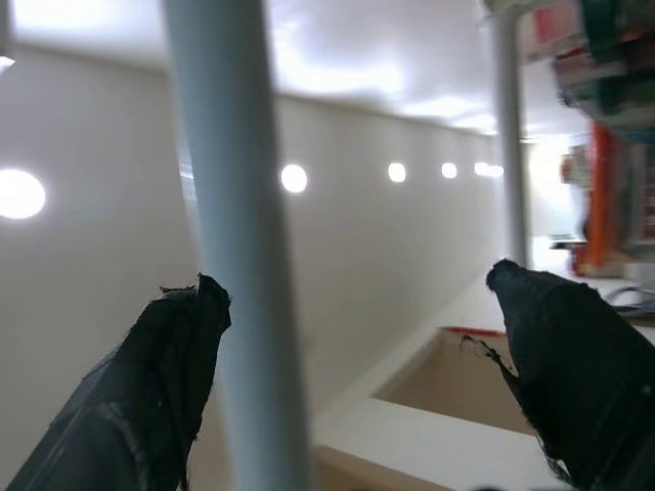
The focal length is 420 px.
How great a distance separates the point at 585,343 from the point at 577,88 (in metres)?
1.17

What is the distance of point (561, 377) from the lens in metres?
0.07

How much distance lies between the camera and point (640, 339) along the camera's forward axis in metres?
0.07

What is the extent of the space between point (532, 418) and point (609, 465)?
0.057 ft

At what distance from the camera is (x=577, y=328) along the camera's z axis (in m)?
0.07

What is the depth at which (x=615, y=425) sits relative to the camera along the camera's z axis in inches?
2.46

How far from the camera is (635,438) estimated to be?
0.06 metres

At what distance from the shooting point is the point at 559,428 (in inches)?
2.91

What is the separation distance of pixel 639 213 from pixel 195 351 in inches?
44.77

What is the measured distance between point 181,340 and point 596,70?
1227 mm

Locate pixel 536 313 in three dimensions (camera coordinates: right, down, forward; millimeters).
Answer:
(39, 13, 79)

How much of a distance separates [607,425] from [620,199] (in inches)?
43.53

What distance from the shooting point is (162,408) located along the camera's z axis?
0.226 feet

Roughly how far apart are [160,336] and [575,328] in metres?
0.07

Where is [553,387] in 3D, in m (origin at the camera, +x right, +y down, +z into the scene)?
(0.041, 0.026, 0.076)

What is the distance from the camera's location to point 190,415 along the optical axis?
78mm

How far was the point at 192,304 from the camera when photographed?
0.08m

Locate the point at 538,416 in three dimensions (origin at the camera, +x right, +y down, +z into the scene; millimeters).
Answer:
(40, 33, 79)
